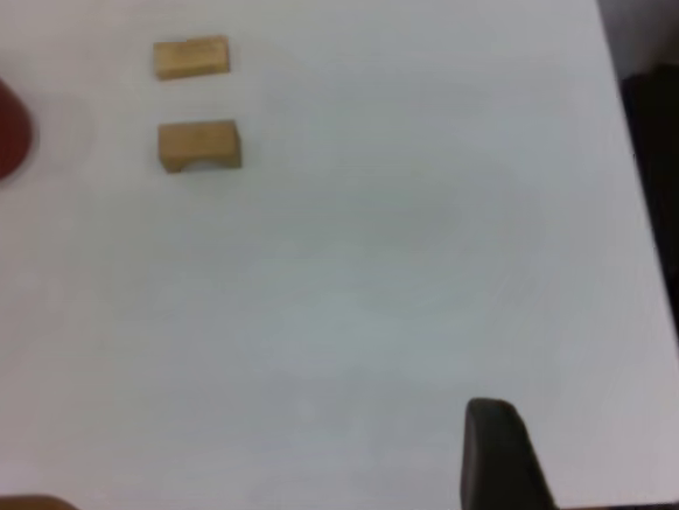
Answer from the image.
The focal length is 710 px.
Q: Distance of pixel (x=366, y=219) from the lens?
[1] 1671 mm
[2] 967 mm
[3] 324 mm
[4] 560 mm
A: [4]
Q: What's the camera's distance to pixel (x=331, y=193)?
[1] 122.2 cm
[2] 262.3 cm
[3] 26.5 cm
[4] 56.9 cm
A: [4]
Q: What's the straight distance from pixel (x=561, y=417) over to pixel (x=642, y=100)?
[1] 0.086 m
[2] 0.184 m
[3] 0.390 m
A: [3]
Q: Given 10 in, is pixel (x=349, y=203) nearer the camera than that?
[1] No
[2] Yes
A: [1]
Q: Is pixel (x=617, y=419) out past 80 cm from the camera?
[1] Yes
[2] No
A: [2]
